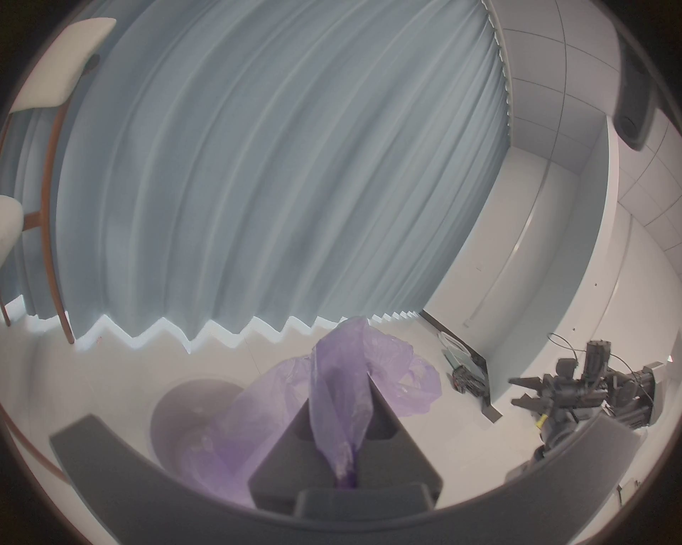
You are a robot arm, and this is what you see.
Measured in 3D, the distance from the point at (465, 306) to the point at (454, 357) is 0.9 meters.
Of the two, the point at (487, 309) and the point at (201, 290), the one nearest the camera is the point at (201, 290).
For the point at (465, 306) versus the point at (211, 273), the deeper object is the point at (465, 306).
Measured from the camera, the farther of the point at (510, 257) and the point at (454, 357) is the point at (510, 257).
